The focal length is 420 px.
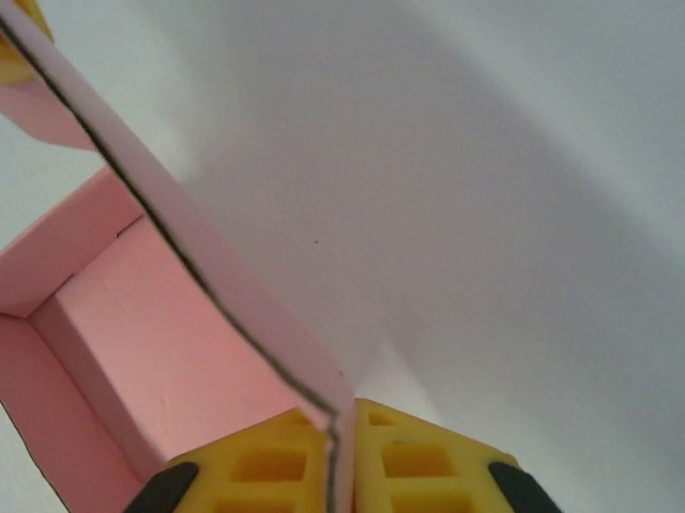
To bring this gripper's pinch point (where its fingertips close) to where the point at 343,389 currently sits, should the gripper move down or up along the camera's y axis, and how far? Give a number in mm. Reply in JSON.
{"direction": "down", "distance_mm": 28}

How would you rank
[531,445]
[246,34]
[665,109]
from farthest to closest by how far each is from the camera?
[246,34] > [665,109] > [531,445]

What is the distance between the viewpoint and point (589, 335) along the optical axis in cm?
19.1

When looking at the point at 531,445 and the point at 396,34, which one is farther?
the point at 396,34

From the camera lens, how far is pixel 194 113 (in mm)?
246

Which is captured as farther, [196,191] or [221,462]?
[196,191]

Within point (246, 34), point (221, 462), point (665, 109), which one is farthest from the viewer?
point (246, 34)

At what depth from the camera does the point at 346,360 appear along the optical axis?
0.202 m

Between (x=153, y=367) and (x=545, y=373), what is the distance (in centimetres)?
18.8

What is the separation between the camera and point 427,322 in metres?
0.202

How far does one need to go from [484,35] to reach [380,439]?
0.237 m

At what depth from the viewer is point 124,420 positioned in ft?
0.670

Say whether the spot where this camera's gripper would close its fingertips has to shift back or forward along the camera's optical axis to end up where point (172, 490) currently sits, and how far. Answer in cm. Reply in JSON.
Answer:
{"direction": "back", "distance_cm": 3.6}

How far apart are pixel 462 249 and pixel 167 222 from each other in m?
0.157

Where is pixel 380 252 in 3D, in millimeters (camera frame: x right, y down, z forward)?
(18, -2, 212)

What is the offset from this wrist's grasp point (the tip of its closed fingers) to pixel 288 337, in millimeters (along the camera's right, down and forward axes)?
(-29, 5, 114)

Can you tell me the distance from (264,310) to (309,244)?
0.134 ft

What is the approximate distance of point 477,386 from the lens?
19.2 cm

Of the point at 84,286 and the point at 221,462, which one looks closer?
the point at 221,462

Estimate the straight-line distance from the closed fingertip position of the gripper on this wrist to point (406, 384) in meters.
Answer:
0.109

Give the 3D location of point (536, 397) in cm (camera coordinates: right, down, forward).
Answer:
(8.7, 6.4, 18.8)

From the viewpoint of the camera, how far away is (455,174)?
21.7 cm

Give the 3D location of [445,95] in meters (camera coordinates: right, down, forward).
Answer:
(0.055, -0.088, 0.228)

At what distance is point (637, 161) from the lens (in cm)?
20.7

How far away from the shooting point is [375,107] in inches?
9.13

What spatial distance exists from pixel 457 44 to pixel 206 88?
0.488 ft

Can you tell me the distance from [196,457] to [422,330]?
0.148m
